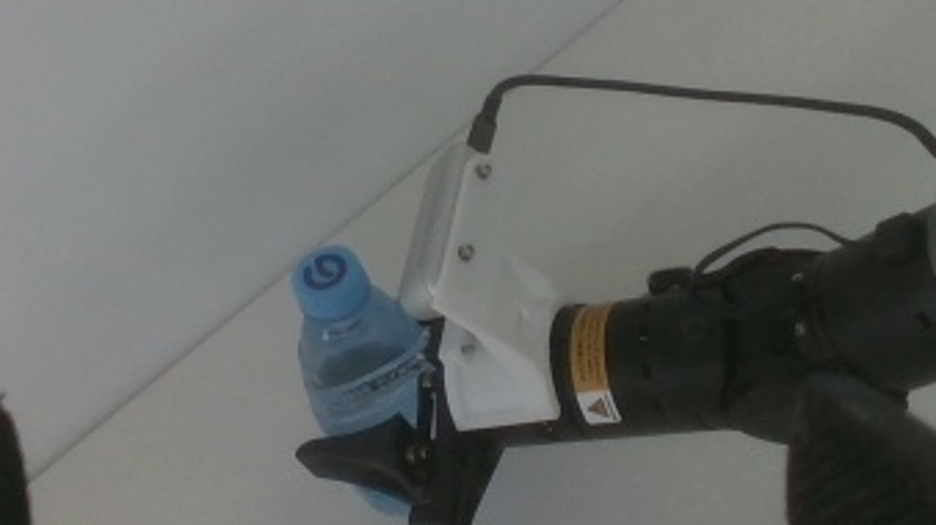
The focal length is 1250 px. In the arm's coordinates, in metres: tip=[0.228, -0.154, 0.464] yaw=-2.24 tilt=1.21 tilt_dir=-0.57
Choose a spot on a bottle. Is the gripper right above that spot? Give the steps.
Bottle: at (363, 363)
Going straight down, the gripper lands: below the picture
Error right in the picture ≈ -0.095 m
Error up in the picture ≈ 0.267 m
Picture right, in the arm's axes = (cos(yaw), sin(yaw)) = (cos(-2.24), sin(-2.24)) = (-0.620, -0.784)
Picture up, in the arm's axes = (-sin(yaw), cos(yaw)) = (0.784, -0.620)
Move = error right × picture right + error up × picture up = -0.095 × (-0.620, -0.784) + 0.267 × (0.784, -0.620) = (0.268, -0.091) m
Target = tip + move = (0.228, -0.154) + (0.268, -0.091) = (0.496, -0.245) m
Length of the move = √(0.268² + (-0.091)²) = 0.283 m
Lined up (within 0.02 m)? 0.283 ≥ 0.02, so no
